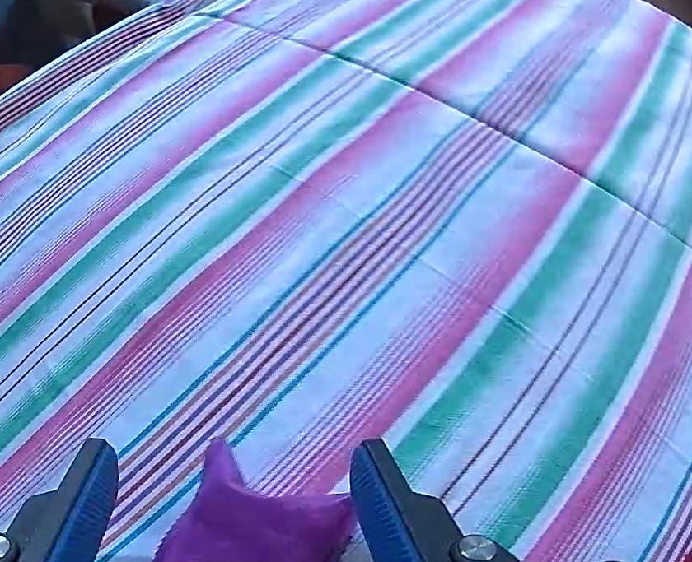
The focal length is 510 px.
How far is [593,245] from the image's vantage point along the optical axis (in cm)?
21.4

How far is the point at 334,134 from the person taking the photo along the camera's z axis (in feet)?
0.88

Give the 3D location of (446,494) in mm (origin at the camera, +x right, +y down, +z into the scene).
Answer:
(38, 73, 163)

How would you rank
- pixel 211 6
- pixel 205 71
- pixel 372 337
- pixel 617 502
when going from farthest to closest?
pixel 211 6
pixel 205 71
pixel 372 337
pixel 617 502

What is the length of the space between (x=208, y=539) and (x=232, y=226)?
148 mm

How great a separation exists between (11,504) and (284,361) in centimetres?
13.8

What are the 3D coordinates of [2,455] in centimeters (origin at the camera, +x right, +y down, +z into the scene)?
(-15.3, 8.0, 18.1)

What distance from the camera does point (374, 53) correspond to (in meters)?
0.31

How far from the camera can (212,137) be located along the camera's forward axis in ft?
0.91

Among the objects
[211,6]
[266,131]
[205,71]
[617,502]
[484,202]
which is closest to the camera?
[617,502]

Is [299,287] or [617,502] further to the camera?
[299,287]

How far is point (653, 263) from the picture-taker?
0.21 metres

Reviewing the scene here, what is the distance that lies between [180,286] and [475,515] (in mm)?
159

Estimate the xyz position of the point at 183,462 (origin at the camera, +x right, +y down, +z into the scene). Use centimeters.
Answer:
(-6.1, 7.0, 17.9)

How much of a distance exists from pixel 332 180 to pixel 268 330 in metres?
0.09

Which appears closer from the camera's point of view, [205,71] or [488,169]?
[488,169]

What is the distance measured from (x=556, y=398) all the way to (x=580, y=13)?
0.31 metres

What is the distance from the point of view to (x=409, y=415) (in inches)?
7.15

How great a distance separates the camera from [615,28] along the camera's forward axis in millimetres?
314

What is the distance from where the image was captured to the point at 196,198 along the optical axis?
25.3 cm

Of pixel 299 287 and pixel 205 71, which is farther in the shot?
pixel 205 71

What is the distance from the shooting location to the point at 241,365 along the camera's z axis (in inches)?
7.85

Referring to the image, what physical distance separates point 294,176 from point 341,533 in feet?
0.57
